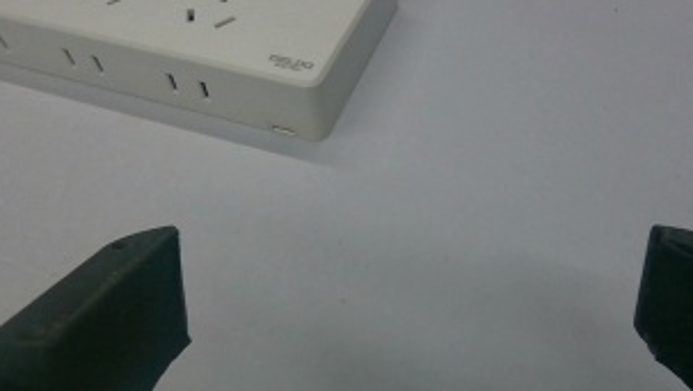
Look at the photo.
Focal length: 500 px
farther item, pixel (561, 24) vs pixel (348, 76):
pixel (561, 24)
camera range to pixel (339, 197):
6.2 in
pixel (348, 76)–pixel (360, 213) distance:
2.1 in
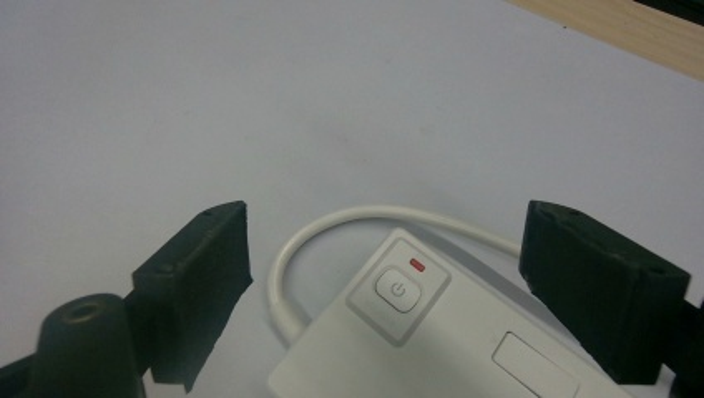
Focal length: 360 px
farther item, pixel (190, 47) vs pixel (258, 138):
pixel (190, 47)
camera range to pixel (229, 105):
9.3 in
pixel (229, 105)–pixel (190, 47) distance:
2.8 in
